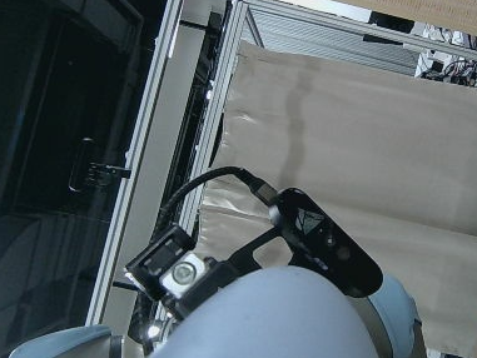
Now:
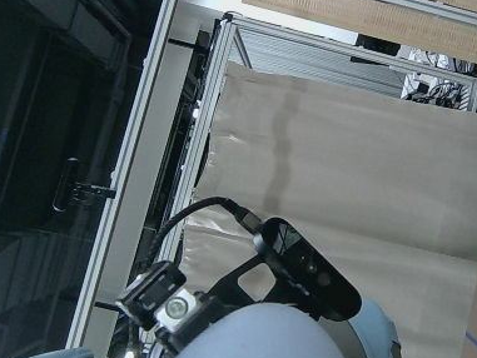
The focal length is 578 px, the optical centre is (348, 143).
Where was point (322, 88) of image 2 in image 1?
[335, 66]
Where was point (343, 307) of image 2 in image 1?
[363, 283]
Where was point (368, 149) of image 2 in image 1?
[383, 128]
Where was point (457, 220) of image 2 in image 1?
[473, 199]
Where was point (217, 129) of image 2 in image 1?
[230, 109]
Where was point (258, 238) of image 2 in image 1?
[274, 210]
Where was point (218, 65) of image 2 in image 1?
[230, 46]
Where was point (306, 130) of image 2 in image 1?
[320, 110]
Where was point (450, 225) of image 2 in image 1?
[466, 204]
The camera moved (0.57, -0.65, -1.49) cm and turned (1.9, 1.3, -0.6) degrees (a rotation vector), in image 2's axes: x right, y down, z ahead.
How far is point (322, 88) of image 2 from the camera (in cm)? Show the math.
In image 1: (335, 66)
Lens distortion: small
With the camera's turn undone = (335, 66) rotated by (-1.9, -1.3, 0.6) degrees = (323, 85)
Disparity in y = 85 - 88 = -3 px, too small to triangulate
Depth ≈ 206.0 cm
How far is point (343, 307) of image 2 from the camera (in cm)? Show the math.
In image 1: (363, 283)
Lens distortion: small
With the camera's turn undone = (363, 283) rotated by (-1.9, -1.3, 0.6) degrees = (348, 304)
Disparity in x = 348 - 343 = 5 px, too small to triangulate
Depth ≈ 37.8 cm
